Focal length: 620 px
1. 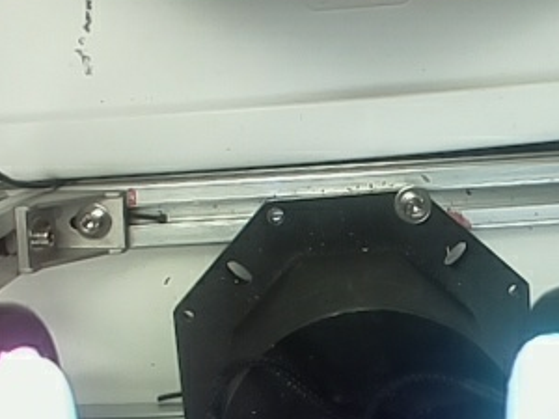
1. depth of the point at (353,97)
About 27.7 centimeters.
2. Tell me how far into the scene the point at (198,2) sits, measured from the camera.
About 27.4 centimeters.
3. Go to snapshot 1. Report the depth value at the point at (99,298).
About 32.9 centimeters.
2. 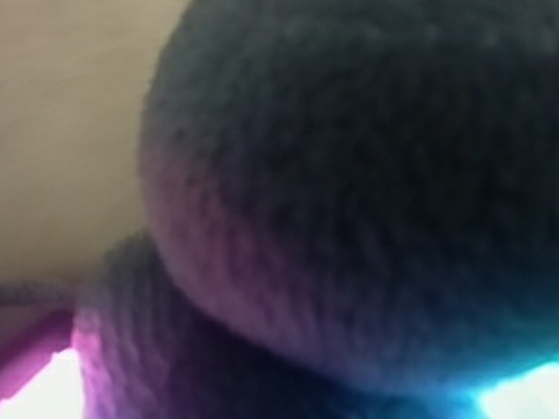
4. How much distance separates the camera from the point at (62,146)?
About 8.3 centimeters.
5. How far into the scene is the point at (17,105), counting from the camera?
About 8.1 centimeters.
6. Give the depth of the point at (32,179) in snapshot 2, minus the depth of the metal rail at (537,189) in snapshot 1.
-19.6 centimeters.
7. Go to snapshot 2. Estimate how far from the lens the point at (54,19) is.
About 8.1 centimeters.
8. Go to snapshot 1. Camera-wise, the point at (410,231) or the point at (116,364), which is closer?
The point at (410,231).
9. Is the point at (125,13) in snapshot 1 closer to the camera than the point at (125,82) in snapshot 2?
No.
